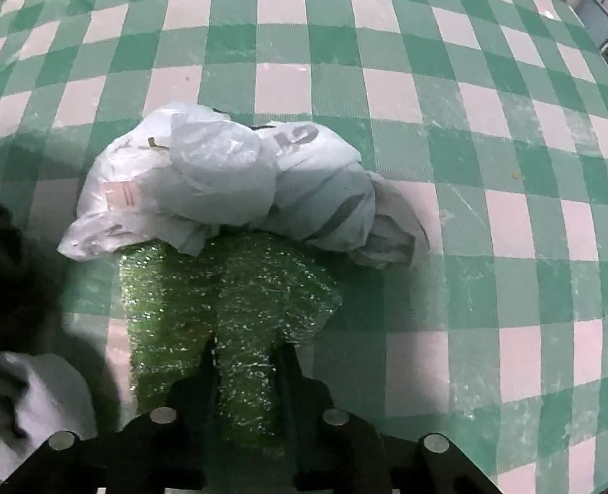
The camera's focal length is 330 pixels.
bag position in the image	(219, 186)
point (345, 104) depth	16 centimetres.
point (1, 449) range from camera	6 centimetres.
